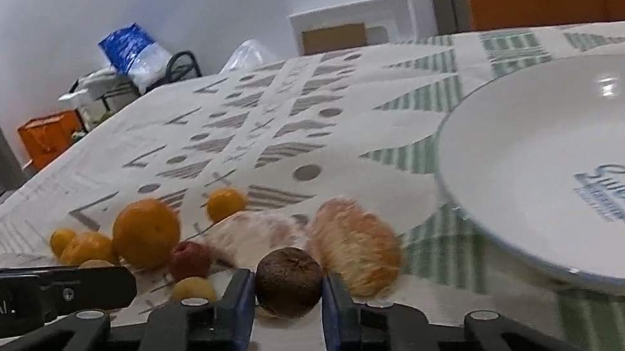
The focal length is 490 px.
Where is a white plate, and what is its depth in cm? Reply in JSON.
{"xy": [622, 172], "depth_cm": 22.3}
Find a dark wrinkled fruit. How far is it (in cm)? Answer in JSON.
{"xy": [286, 274], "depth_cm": 12.9}
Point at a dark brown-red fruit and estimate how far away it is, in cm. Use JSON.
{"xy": [189, 260], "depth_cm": 25.7}
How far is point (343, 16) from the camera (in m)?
1.693
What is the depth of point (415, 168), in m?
0.292
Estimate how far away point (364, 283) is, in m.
0.215
